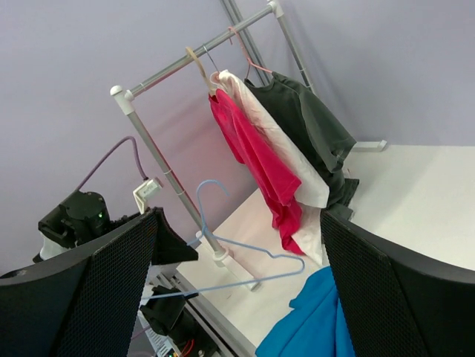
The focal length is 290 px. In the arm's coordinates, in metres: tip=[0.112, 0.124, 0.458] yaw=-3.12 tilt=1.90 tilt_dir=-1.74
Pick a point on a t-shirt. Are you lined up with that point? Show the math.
T-shirt: pixel (277, 182)
Spot straight below the gripper: below the image
Error right in the image ≈ -0.027 m
Error up in the image ≈ 0.399 m
Image right, in the arm's axes = (cos(yaw), sin(yaw)) = (cos(-3.12), sin(-3.12)) = (-1.000, -0.022)
Image up, in the arm's axes = (-sin(yaw), cos(yaw)) = (0.022, -1.000)
Move = error right × image right + error up × image up = -0.027 × (-1.000, -0.022) + 0.399 × (0.022, -1.000) = (0.036, -0.398) m
Goal = tip + move = (0.112, 0.124) + (0.036, -0.398) = (0.148, -0.274) m
Distance to move = √(0.036² + (-0.398)²) = 0.400 m
Lined up (within 0.02 m)? 0.400 ≥ 0.02, so no
